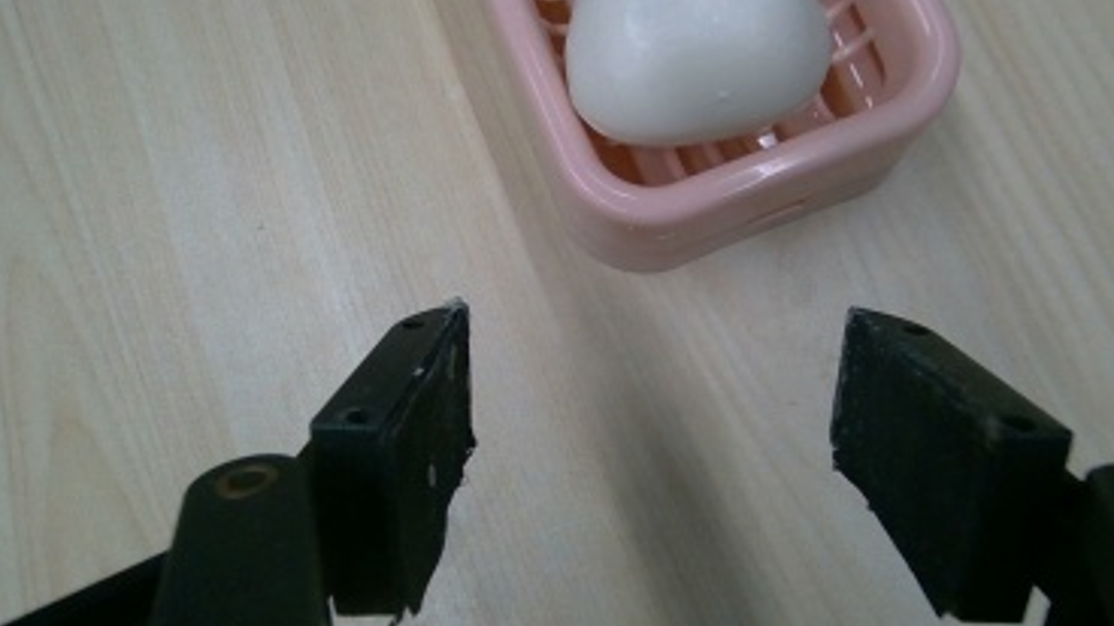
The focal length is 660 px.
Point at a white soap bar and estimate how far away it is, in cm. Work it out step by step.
Location: (700, 34)
Edges: (567, 42), (827, 42)
Span in the image = 827 - 567 = 260 px
Physical span ≈ 4.8 cm
Distance = focal length × physical span / span in the image = 660 × 4.8 / 260 = 12.2 cm
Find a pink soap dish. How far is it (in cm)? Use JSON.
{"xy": [658, 204], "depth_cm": 12.6}
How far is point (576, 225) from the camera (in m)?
0.15
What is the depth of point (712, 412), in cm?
15.1
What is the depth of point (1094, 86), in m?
0.16
